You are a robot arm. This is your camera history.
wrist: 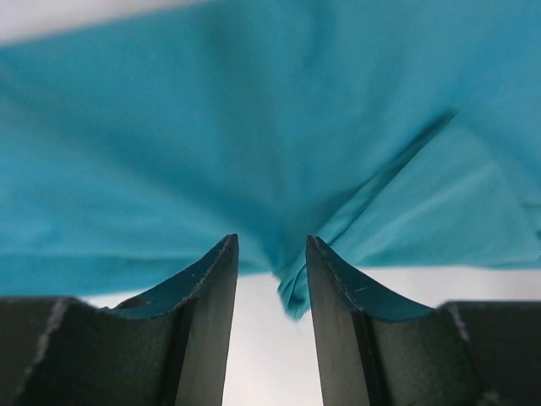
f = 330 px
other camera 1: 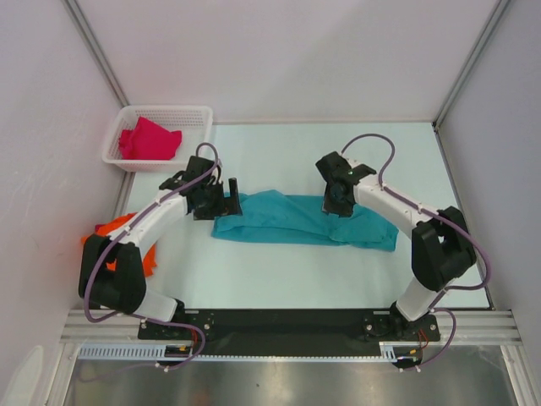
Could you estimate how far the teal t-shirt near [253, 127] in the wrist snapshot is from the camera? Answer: around 20.0 cm
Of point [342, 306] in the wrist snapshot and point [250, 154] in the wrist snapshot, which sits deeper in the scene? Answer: point [250, 154] in the wrist snapshot
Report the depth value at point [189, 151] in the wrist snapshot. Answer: around 20.6 cm
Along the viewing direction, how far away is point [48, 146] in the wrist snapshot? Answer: around 20.8 cm
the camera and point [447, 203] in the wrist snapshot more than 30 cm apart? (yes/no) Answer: no
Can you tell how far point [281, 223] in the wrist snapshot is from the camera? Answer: around 22.4 cm
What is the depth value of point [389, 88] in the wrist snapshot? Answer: around 17.9 cm
